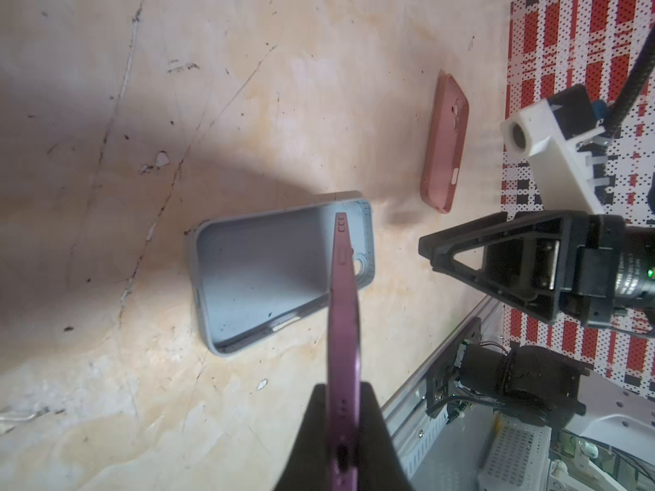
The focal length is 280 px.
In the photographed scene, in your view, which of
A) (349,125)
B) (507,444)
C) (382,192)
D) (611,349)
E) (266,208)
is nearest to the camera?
(266,208)

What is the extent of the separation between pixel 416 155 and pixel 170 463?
1.032 ft

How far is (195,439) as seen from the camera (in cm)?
16.4

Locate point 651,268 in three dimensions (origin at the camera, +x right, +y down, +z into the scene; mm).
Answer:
(205, 13, 163)

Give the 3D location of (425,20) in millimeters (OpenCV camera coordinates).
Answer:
(107, -229, 292)

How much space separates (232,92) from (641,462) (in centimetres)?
52.8

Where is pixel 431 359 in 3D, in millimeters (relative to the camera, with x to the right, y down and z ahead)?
(147, 150, 382)

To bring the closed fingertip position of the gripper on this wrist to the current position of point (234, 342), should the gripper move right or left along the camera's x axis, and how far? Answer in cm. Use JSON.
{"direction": "left", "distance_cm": 6.1}

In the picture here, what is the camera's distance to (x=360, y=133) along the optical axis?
235mm

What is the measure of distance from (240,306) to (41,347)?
0.084 meters

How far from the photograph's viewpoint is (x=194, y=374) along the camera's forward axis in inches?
6.28

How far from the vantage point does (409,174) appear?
0.979 ft

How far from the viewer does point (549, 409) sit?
0.311 m

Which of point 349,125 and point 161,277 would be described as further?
point 349,125

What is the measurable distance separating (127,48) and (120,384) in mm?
143

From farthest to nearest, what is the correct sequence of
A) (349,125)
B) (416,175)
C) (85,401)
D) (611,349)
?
(611,349)
(416,175)
(349,125)
(85,401)

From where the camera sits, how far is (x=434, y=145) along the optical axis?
31.7 cm

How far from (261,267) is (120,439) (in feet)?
0.335

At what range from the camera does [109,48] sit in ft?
0.399

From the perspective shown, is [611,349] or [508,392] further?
[611,349]

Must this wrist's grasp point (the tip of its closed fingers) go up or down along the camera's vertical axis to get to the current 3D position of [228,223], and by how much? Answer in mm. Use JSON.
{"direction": "up", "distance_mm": 62}

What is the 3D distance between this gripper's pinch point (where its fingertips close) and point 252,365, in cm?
10.7

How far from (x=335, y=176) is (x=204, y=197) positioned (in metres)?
0.103

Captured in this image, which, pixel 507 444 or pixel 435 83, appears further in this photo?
pixel 507 444

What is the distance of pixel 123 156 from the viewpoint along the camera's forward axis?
0.421ft

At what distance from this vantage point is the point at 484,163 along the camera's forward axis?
46.6 centimetres

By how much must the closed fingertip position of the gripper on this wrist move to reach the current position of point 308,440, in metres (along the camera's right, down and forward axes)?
(-0.009, -0.005, -0.026)
